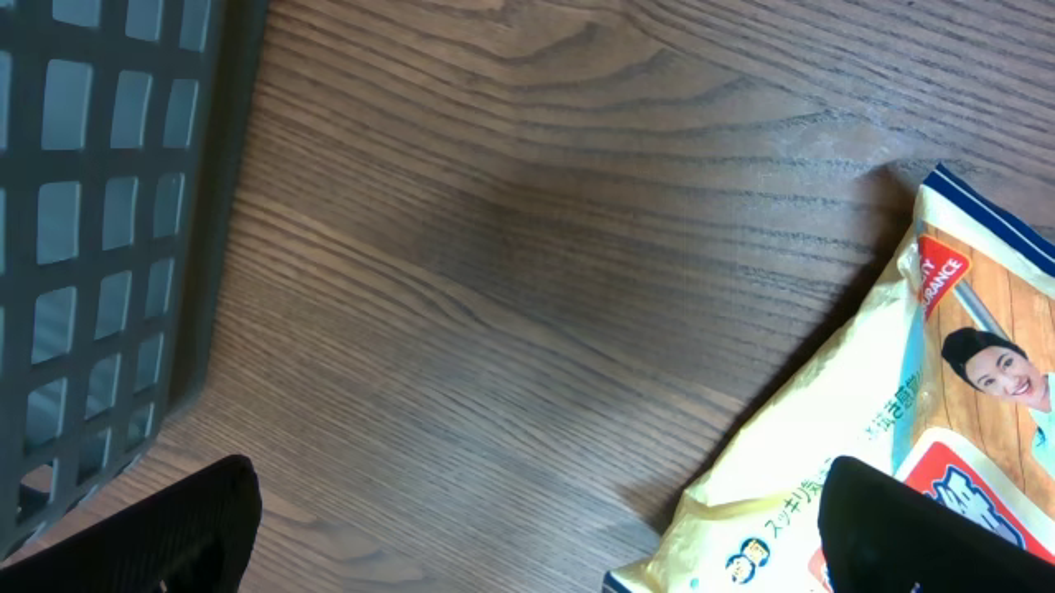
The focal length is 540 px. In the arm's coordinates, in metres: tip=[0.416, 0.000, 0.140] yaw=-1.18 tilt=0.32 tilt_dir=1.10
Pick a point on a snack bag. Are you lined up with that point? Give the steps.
Snack bag: at (917, 396)
Spot straight below the gripper: (598, 305)
Offset right in the image ≈ 0.115 m
Offset up in the image ≈ -0.018 m
Image right, in the arm's axes = (cos(yaw), sin(yaw)) = (cos(-1.18), sin(-1.18)) = (0.381, -0.925)
Image up, in the arm's axes = (-sin(yaw), cos(yaw)) = (0.925, 0.381)
Move = offset right × image right + offset up × image up = 0.115 × (0.381, -0.925) + (-0.018) × (0.925, 0.381) = (0.027, -0.113) m
Goal = tip + move = (0.416, 0.000) + (0.027, -0.113) = (0.443, -0.113) m
Length of the move = √(0.027² + (-0.113)²) = 0.116 m
Lined up (within 0.02 m)? 0.116 ≥ 0.02, so no
